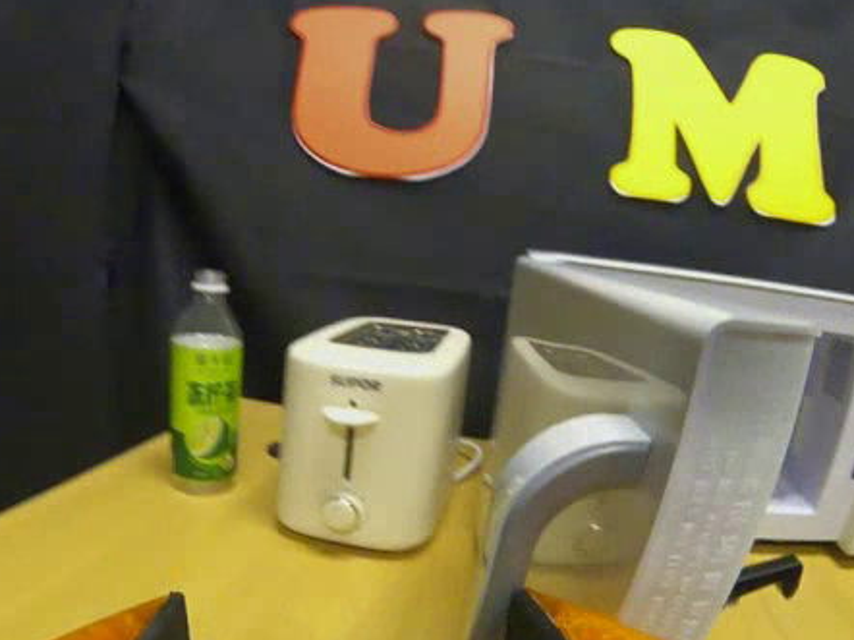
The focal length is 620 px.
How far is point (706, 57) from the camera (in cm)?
74.0
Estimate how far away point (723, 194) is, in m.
0.77
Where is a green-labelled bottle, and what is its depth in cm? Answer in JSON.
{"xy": [207, 385], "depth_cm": 48.2}
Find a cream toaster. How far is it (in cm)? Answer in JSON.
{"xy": [371, 430], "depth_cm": 41.1}
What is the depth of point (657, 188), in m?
0.79
